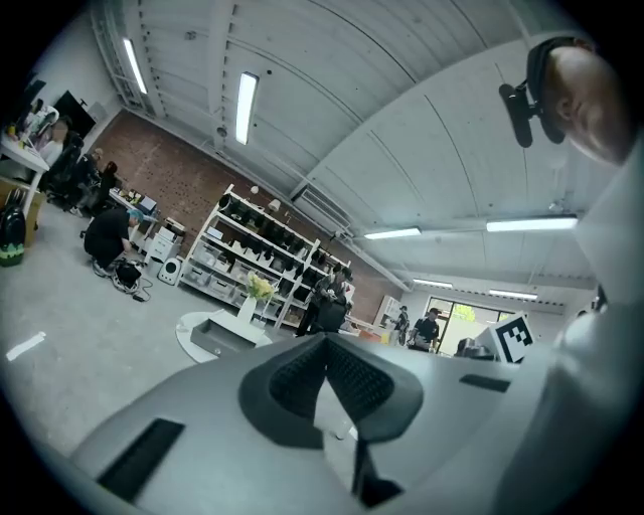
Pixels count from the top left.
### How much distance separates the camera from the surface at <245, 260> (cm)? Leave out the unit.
273

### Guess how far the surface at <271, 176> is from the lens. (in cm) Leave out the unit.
325

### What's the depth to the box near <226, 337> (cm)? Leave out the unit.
55

